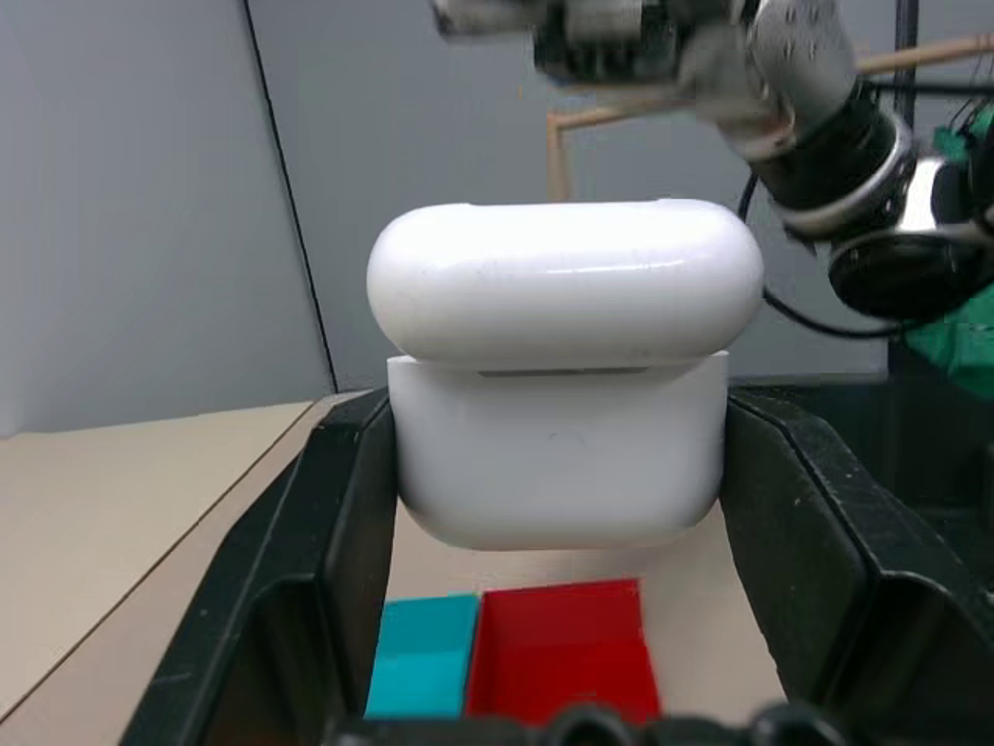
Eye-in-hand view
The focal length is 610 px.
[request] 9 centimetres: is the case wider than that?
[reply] no
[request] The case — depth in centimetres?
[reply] around 8.4 centimetres
